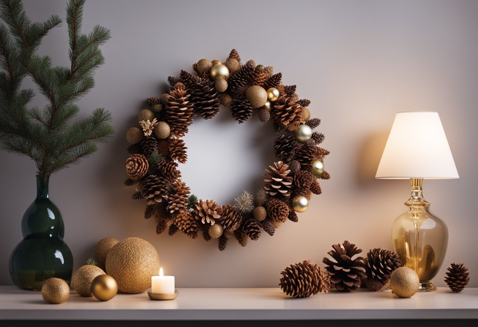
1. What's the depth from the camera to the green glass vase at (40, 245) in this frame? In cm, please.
Maybe 124.5cm.
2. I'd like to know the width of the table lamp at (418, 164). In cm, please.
Roughly 16.5cm.
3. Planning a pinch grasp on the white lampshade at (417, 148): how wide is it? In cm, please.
I'd say 13.8cm.
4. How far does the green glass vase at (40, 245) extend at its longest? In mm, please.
218mm or so.
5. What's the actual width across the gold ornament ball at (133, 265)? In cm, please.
Something like 10.6cm.
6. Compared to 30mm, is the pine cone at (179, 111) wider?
Yes
